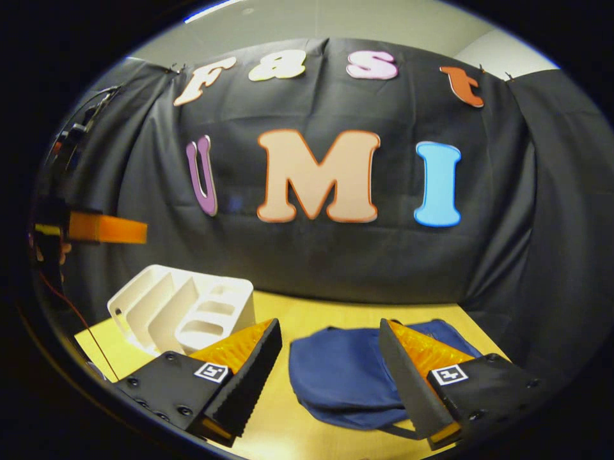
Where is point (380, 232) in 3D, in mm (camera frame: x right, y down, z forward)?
(225, 7, 608)

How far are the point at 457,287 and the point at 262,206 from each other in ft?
2.549

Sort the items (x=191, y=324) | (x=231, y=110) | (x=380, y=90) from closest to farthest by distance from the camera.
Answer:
1. (x=191, y=324)
2. (x=380, y=90)
3. (x=231, y=110)

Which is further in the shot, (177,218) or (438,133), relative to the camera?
(177,218)

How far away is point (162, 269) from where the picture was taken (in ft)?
1.435

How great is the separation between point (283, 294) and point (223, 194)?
0.457 meters

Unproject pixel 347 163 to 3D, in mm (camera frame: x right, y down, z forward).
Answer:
(115, -226, 575)

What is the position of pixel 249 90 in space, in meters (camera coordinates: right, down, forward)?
(-0.238, -0.577, 0.569)

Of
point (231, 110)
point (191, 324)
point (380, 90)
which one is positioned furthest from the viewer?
point (231, 110)

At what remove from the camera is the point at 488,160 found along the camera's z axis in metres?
0.491

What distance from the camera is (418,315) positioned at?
57.6cm

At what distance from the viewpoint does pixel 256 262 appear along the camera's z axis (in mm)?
704

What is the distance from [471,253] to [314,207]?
58.6 centimetres

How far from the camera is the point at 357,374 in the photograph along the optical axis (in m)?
0.276

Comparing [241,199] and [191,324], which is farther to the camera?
[241,199]

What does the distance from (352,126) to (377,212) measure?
0.316 metres

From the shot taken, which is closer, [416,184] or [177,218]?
[416,184]

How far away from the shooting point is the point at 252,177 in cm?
63.4

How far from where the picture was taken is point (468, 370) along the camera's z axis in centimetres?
4.2

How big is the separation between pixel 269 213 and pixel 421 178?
49.8cm

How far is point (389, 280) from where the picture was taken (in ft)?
2.082

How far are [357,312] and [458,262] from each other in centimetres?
41.3

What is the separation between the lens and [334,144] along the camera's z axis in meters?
0.566
